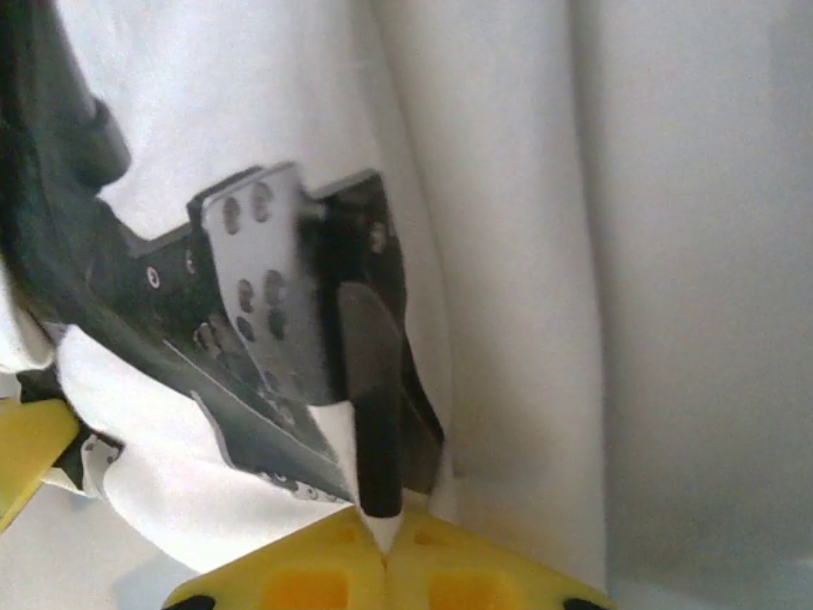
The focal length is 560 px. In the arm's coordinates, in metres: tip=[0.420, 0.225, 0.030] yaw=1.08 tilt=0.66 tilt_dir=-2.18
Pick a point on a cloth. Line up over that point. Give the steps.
Cloth: at (498, 282)
Going straight down, the gripper lands at: (426, 501)
Error right in the image ≈ 0.010 m
Error up in the image ≈ 0.043 m
Image right, in the arm's axes = (cos(yaw), sin(yaw)) = (cos(1.08), sin(1.08)) = (0.471, 0.882)
Image up, in the arm's axes = (-sin(yaw), cos(yaw)) = (-0.882, 0.471)
Move = error right × image right + error up × image up = 0.010 × (0.471, 0.882) + 0.043 × (-0.882, 0.471) = (-0.033, 0.029) m
New position = tip + move = (0.420, 0.225) + (-0.033, 0.029) = (0.387, 0.254) m
Distance to move = √((-0.033)² + 0.029²) = 0.044 m
Lined up already (within 0.02 m)? 0.044 ≥ 0.02, so no
